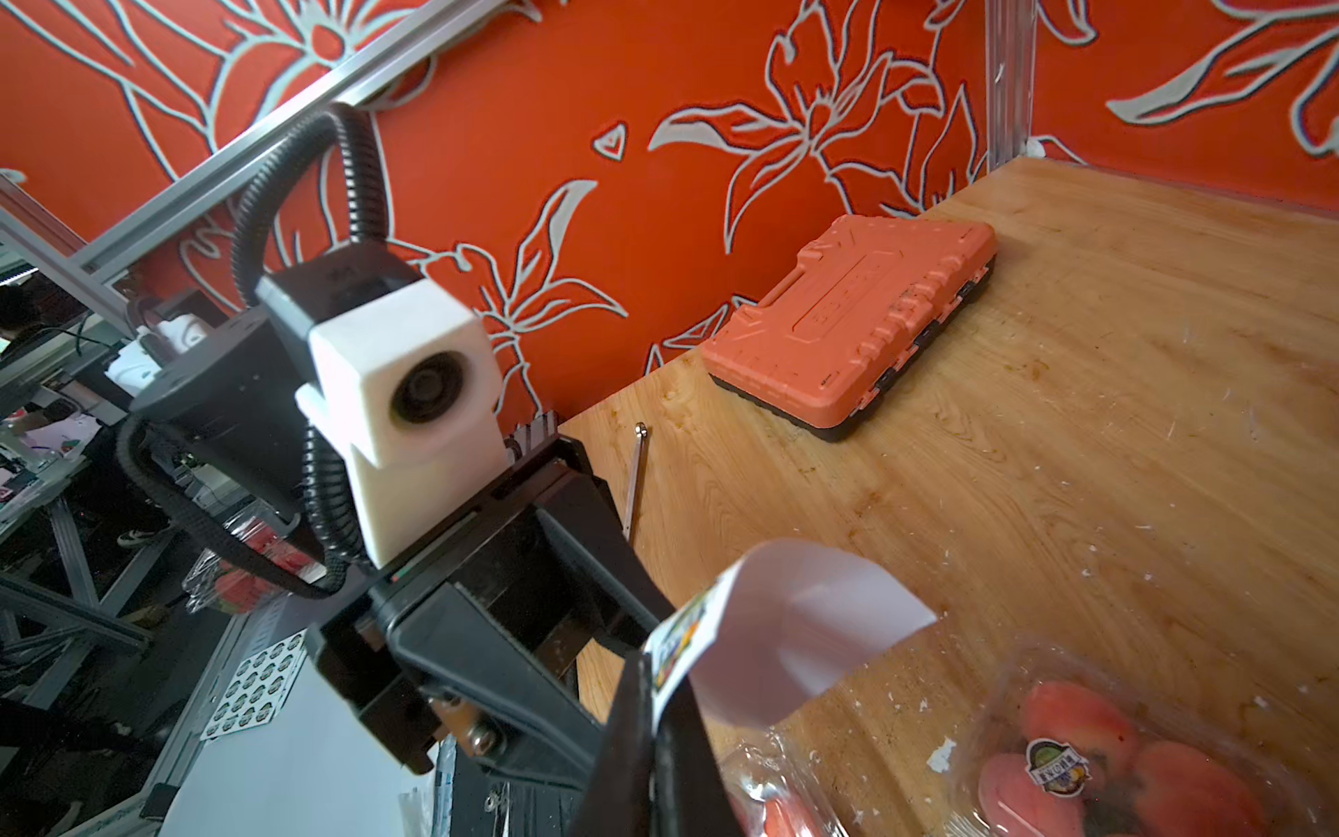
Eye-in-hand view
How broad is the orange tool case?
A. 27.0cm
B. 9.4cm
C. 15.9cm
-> A
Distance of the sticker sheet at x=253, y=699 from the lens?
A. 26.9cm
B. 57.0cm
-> B
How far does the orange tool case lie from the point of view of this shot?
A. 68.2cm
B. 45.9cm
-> B
